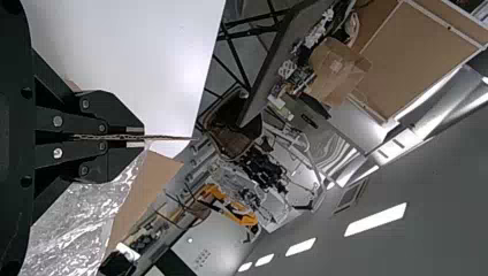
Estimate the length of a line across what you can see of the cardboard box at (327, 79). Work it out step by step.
Physical span ~ 36.4 cm
Opposite edges: (316, 98), (349, 48)
Span in the image = sqrt((349 - 316)**2 + (98 - 48)**2) = 60 px
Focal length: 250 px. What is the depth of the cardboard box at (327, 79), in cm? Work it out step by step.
Distance = focal length * physical span / span in the image = 250 * 36.4 / 60 = 151.7 cm
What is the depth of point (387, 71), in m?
2.93
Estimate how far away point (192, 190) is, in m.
5.33
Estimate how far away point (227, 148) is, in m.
2.24
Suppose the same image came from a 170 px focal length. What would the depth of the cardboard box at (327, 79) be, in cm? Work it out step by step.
Distance = focal length * physical span / span in the image = 170 * 36.4 / 60 = 103.1 cm
